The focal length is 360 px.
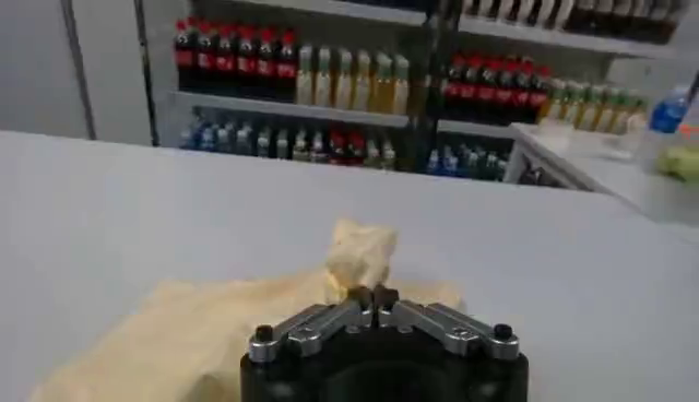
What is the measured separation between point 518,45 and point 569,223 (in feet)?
4.20

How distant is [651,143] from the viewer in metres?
0.93

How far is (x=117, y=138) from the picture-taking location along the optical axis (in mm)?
1925

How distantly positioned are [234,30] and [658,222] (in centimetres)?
132.9

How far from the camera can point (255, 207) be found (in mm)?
491

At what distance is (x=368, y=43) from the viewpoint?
154.9 centimetres

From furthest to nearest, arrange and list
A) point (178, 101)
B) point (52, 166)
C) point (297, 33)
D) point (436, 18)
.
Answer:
1. point (297, 33)
2. point (178, 101)
3. point (436, 18)
4. point (52, 166)

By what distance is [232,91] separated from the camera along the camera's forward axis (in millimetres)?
1308

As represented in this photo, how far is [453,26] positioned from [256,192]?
96.5 centimetres

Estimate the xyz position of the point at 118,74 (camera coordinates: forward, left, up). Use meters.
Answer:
(1.791, 1.163, 0.655)

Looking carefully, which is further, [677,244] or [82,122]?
[82,122]

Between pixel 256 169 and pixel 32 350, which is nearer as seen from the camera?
pixel 32 350

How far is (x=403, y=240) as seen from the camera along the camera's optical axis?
0.47m

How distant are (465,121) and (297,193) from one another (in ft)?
3.37

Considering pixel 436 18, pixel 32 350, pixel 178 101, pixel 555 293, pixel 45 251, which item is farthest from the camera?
pixel 178 101

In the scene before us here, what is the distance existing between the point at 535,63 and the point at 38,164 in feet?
5.80

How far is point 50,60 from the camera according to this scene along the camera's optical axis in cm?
174.6

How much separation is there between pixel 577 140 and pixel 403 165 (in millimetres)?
595

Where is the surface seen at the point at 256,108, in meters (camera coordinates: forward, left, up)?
(1.308, 0.343, 0.352)

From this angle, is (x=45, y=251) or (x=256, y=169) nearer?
(x=45, y=251)

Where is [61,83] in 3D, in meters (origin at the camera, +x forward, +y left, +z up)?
(1.793, 1.449, 0.612)

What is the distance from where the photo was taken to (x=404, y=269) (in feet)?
1.35

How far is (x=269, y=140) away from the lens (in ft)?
4.73
